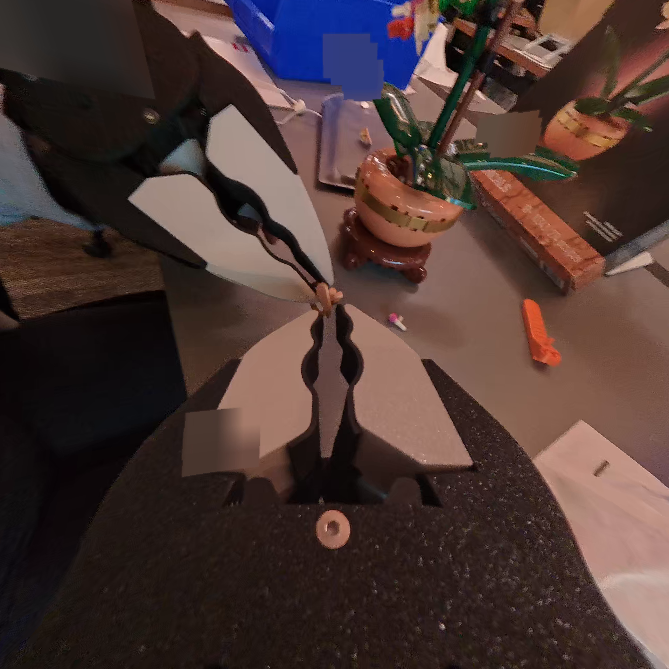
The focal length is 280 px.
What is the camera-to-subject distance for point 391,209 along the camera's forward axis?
18.5 cm

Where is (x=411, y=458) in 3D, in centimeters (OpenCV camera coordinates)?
(1.8, 2.8, 6.4)

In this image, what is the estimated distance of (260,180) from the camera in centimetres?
13.3

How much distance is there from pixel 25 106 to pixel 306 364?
0.474 ft

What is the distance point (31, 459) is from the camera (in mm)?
218

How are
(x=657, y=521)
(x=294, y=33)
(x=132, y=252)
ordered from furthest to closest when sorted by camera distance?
(x=132, y=252), (x=294, y=33), (x=657, y=521)

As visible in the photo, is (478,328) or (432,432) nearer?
(432,432)

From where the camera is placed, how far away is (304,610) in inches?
1.60

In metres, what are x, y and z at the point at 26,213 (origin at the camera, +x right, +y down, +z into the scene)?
(-0.197, -0.078, 0.182)

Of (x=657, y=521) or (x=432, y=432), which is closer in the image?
(x=432, y=432)

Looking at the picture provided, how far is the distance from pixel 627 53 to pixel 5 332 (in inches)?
23.74

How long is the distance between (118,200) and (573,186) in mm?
346

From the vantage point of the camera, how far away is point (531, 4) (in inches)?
87.09

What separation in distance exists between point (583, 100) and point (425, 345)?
0.905ft

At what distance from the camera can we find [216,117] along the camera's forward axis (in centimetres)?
12.7

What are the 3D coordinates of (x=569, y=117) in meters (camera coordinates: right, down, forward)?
(0.220, -0.203, 0.263)

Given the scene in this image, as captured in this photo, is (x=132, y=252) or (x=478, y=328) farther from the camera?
(x=132, y=252)

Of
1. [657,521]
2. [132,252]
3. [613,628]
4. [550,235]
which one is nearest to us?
[613,628]

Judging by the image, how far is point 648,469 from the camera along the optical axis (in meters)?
0.199

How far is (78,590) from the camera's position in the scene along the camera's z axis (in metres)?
0.045

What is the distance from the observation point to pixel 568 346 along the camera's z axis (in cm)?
25.3

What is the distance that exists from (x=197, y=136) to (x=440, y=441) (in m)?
0.165

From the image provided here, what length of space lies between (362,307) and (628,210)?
23.4 centimetres
